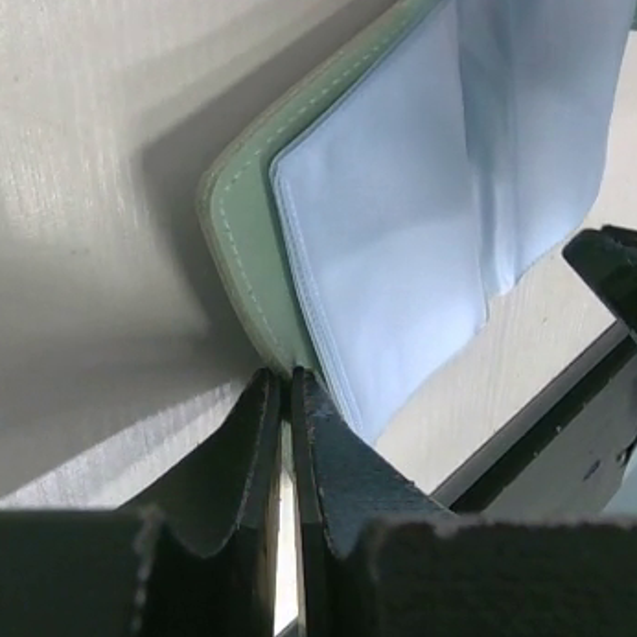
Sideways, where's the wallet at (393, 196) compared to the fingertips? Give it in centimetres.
right by 2.0cm
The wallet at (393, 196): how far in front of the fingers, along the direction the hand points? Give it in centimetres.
about 3.4cm
